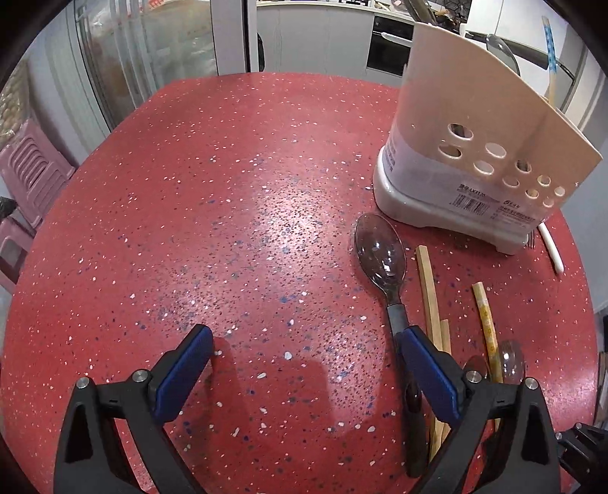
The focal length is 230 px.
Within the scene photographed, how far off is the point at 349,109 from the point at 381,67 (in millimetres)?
1590

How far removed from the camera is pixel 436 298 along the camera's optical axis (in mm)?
133

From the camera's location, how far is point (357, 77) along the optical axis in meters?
1.32

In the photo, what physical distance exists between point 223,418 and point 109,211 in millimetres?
203

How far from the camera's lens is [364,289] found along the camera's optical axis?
0.443ft

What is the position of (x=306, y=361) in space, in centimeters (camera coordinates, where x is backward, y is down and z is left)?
(-11.4, 5.3, 0.0)

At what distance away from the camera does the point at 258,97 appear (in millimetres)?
262

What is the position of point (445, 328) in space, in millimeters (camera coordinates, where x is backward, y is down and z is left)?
(-120, 42, -84)

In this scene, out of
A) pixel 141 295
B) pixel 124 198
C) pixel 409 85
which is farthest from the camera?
pixel 124 198

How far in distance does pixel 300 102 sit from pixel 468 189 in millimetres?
235

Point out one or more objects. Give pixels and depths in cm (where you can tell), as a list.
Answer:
- beige utensil holder (467, 152): 9.6 cm
- pink stool (34, 171)
- red speckled table (227, 228): 15.3 cm

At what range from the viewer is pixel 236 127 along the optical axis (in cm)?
21.9

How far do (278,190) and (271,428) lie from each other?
157mm

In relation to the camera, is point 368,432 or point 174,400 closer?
point 174,400

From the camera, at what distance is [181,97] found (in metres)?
0.28

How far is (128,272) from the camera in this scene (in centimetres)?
13.3

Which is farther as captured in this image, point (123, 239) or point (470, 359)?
point (123, 239)

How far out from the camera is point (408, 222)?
6.18 inches
